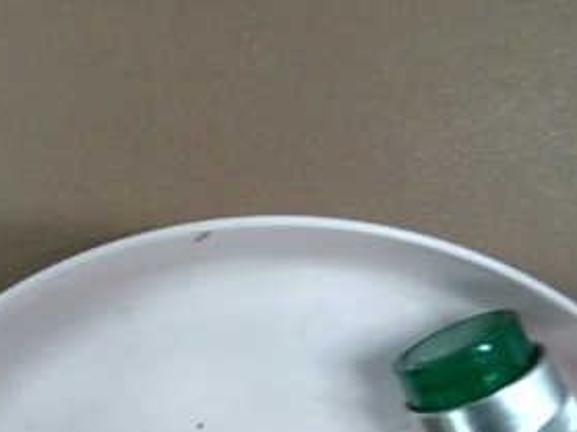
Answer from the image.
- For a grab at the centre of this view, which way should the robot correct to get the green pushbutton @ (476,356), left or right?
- Right
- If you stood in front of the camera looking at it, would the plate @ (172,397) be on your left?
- No
